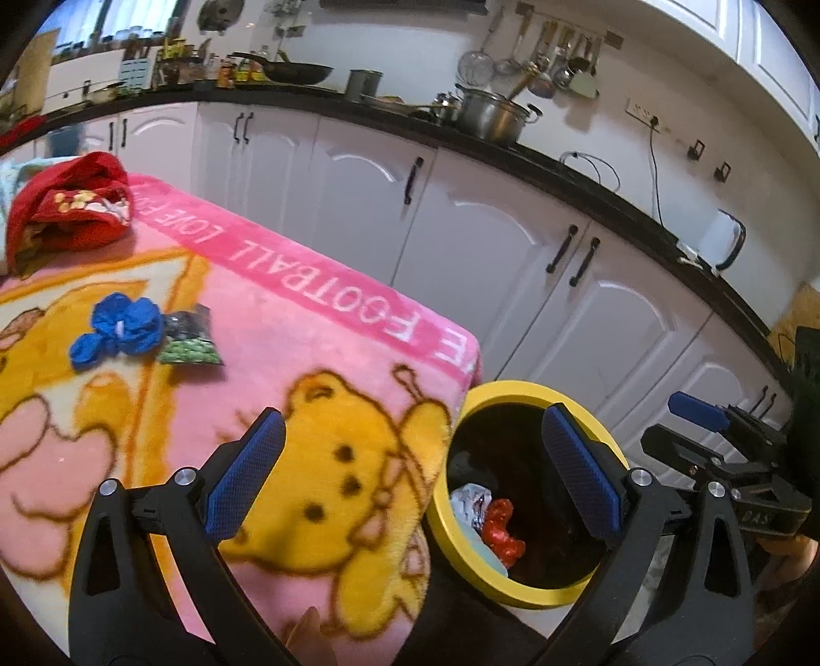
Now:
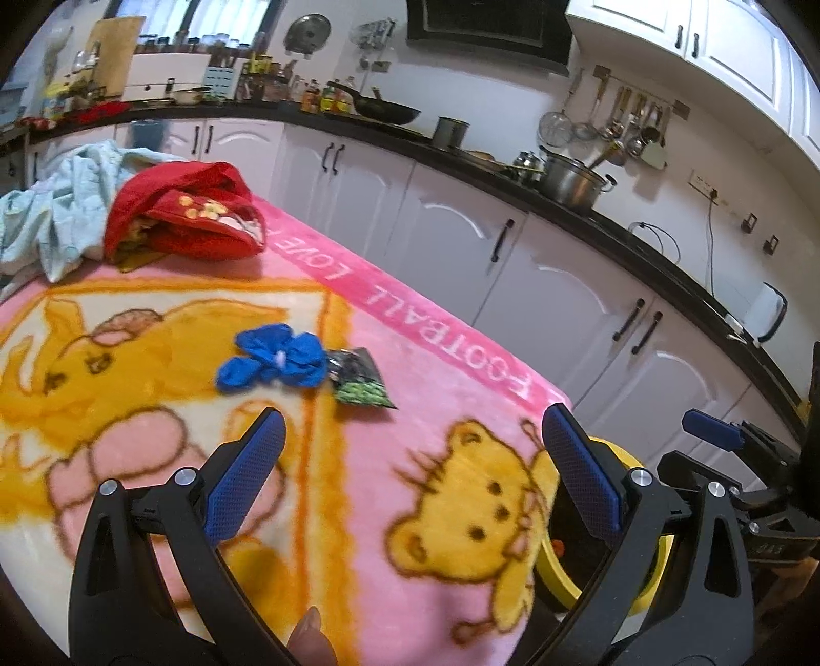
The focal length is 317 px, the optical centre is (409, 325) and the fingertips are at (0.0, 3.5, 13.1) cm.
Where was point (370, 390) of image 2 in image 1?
[191, 347]
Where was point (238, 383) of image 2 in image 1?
[85, 359]
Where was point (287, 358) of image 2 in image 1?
[124, 326]
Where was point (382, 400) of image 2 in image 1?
[205, 357]
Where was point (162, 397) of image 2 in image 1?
[36, 386]
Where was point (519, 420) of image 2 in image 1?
[391, 366]
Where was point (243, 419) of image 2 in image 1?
[91, 394]
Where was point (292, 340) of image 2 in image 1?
[128, 308]
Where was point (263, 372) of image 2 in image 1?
[106, 344]
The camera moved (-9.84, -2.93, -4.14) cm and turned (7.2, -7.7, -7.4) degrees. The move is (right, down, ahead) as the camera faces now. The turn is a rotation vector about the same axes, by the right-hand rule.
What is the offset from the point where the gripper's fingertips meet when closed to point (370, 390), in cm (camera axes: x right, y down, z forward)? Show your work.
Match in image 1: (191, 347)
Lens distortion: too large to triangulate
Depth ≈ 24.0 cm
Right of the camera ≈ -3.1 cm
Down from the camera ≈ 5.0 cm
Offset = (right, down, depth) - fingertips = (-3.1, 5.0, 24.0) - (0.0, 3.5, 13.1) = (-3.1, 1.5, 10.9) cm
Between the fingers? no
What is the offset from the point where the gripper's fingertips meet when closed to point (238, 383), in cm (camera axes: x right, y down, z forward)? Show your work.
Match in image 1: (85, 359)
Lens distortion: too large to triangulate
Depth ≈ 21.2 cm
Right of the camera ≈ -13.0 cm
Down from the camera ≈ 4.4 cm
Offset = (right, down, depth) - fingertips = (-13.0, 4.4, 21.2) - (0.0, 3.5, 13.1) = (-13.0, 0.9, 8.1) cm
Between the fingers? no
